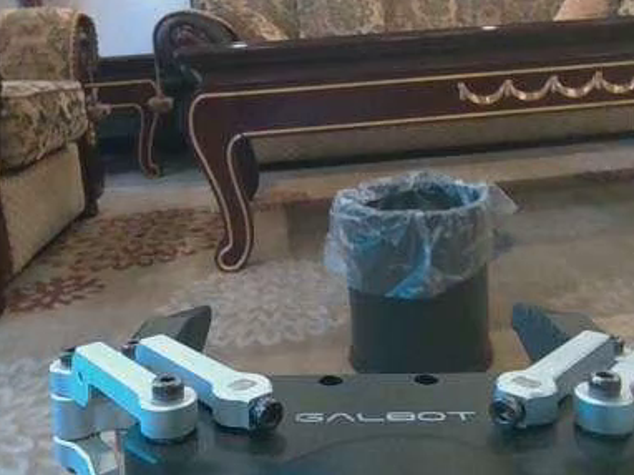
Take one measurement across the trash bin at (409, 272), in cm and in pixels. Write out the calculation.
True span ≈ 23.0 cm
Opposite edges: (328, 270), (487, 275)
Span in the image = √((487 - 328)² + (275 - 270)²) = 159 px
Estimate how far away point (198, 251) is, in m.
1.685
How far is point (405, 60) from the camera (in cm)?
146.3
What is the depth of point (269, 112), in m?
1.457
